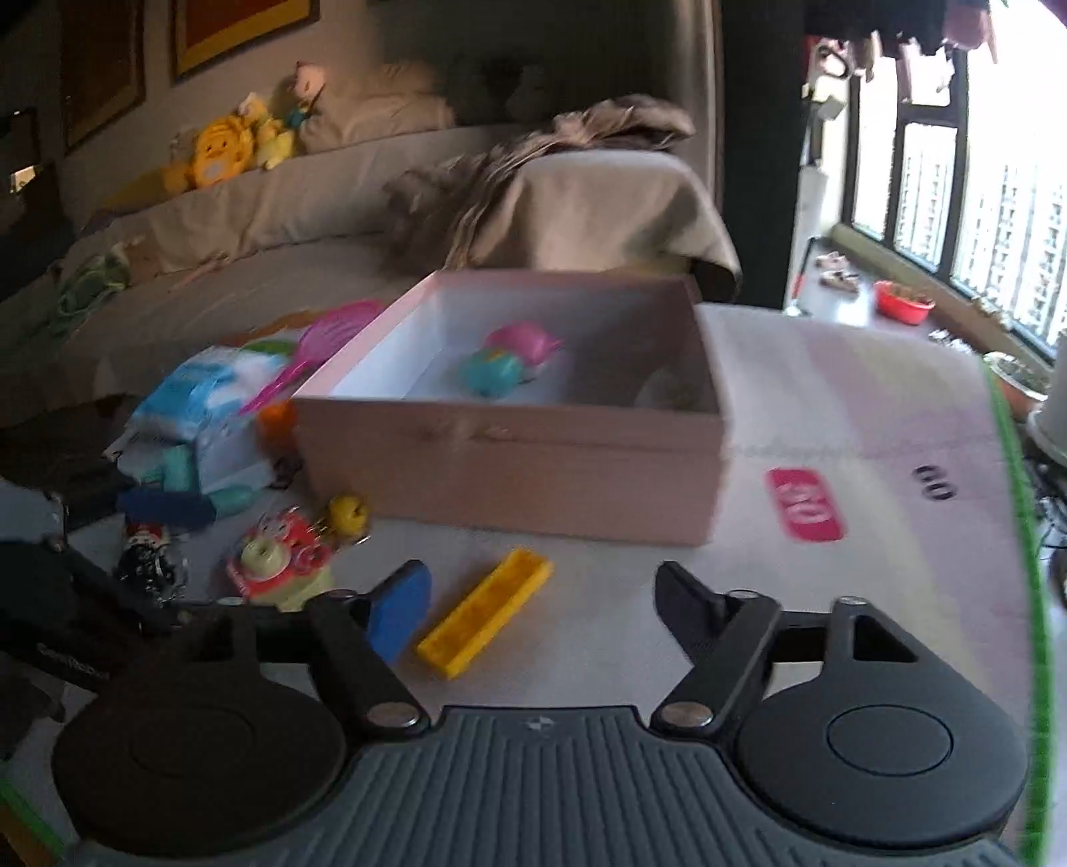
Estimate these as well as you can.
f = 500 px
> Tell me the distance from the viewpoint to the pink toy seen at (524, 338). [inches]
13.0 inches
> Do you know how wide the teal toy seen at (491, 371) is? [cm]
3.6 centimeters
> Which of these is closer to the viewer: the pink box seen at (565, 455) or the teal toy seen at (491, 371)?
The pink box
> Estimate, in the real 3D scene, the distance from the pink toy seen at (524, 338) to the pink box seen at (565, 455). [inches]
6.1 inches
